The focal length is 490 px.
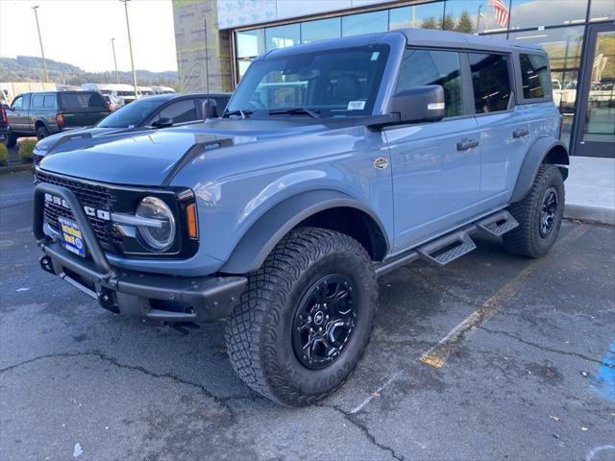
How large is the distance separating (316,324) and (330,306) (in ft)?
0.42

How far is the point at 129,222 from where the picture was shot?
7.57ft

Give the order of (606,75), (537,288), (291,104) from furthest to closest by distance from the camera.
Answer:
1. (606,75)
2. (537,288)
3. (291,104)

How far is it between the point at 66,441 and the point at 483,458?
2058mm

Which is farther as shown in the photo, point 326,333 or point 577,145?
point 577,145

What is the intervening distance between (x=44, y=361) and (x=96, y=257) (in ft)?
4.40

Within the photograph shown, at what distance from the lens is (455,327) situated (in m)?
3.59

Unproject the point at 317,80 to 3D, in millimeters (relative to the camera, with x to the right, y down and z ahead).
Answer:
(72, -1068, 3471)

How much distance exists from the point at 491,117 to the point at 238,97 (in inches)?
82.3

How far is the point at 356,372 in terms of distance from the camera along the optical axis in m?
3.04

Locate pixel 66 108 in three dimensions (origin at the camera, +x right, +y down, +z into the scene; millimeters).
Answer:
(-7130, -3629, 14477)

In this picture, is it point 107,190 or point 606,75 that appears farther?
point 606,75

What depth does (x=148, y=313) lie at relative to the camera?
230cm

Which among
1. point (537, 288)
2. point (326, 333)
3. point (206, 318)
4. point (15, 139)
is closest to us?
point (206, 318)

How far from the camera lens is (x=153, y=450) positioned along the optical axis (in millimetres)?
2404

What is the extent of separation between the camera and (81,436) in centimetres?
251

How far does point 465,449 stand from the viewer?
7.72ft

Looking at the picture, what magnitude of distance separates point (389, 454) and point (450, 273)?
2.63 meters

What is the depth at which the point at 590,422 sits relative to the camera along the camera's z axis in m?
2.54

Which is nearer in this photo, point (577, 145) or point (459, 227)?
point (459, 227)

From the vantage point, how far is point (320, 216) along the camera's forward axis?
2.91 meters

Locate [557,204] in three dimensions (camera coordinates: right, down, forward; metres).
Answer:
(2.63, -0.28, 5.13)

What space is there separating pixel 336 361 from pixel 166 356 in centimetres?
122
